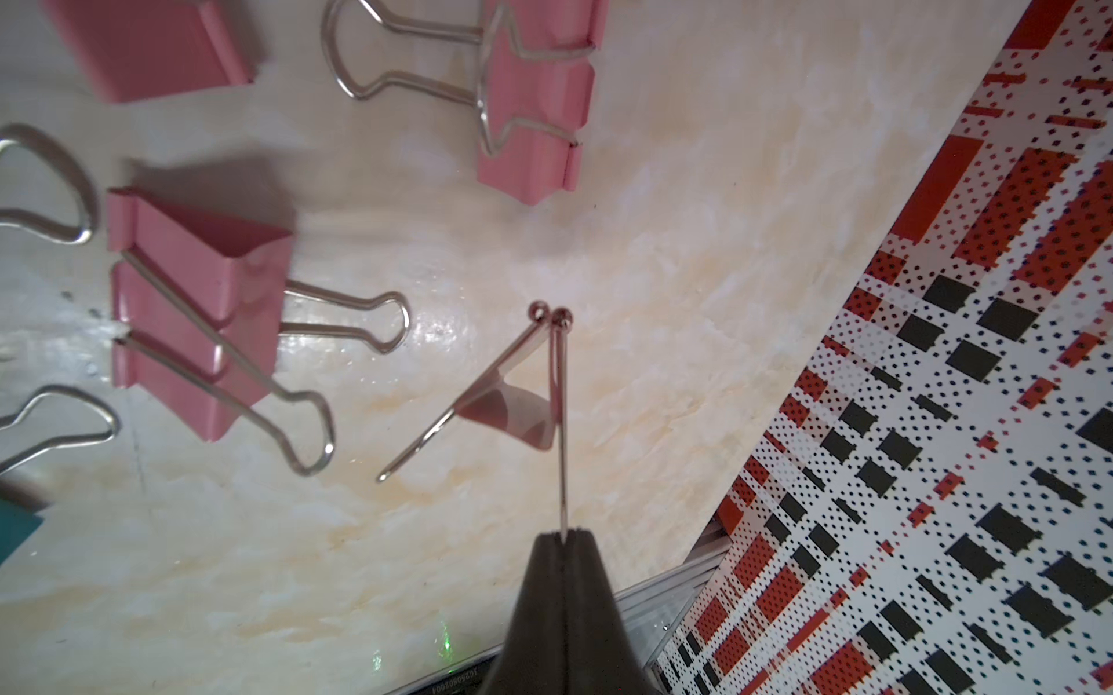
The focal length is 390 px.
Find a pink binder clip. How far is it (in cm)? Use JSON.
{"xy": [199, 285], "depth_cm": 8.8}
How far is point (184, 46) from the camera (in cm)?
7.5
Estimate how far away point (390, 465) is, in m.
0.166
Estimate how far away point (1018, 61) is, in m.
0.241
